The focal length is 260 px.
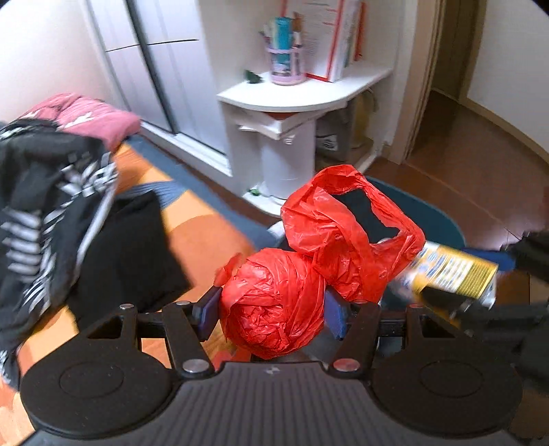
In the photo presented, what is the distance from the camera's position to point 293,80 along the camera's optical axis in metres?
0.57

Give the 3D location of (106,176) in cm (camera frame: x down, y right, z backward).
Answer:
(-8.6, -27.7, -35.9)

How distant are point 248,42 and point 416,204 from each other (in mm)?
566

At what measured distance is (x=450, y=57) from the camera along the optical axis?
1.14 meters

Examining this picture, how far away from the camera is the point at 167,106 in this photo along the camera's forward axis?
0.94 metres

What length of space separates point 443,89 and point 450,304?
1.98m

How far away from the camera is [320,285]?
131 mm

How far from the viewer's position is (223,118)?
651mm

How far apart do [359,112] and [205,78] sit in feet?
1.73

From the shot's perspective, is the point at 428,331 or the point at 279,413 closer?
the point at 279,413

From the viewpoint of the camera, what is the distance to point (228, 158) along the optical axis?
788 millimetres

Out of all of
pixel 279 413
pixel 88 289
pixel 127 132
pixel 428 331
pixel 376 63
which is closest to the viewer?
pixel 279 413

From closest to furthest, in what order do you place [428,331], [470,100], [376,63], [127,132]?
[428,331] < [127,132] < [376,63] < [470,100]

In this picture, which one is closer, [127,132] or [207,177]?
[127,132]

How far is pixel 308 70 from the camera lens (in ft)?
1.92

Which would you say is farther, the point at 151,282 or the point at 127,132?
the point at 127,132

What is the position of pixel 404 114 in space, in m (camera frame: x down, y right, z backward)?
(-0.426, 0.491, -0.796)

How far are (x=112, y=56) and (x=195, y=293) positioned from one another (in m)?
1.33

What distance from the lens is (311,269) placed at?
132 mm

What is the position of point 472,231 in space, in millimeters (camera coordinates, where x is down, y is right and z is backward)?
(11, 764, -760)

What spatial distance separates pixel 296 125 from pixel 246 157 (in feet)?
0.77

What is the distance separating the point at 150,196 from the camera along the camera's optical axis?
15.88 inches

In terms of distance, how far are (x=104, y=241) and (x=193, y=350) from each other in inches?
13.21
